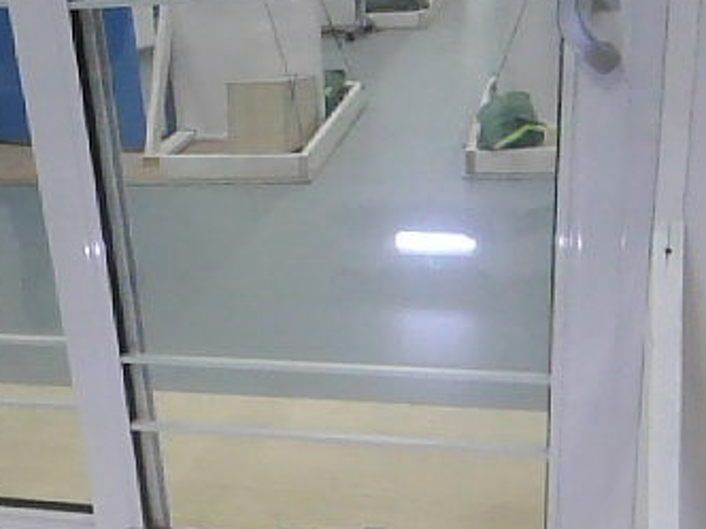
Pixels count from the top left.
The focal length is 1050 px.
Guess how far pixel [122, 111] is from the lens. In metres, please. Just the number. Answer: 1.34
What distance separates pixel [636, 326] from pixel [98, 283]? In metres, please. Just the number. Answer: 0.69
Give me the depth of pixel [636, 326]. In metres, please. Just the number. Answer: 1.27
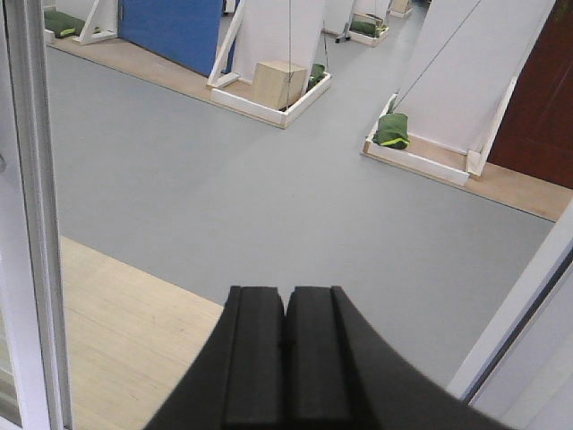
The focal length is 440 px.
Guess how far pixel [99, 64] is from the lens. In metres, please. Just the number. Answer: 3.05
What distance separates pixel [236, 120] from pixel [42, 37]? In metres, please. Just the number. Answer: 2.29
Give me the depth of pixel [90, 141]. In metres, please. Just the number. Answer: 2.19
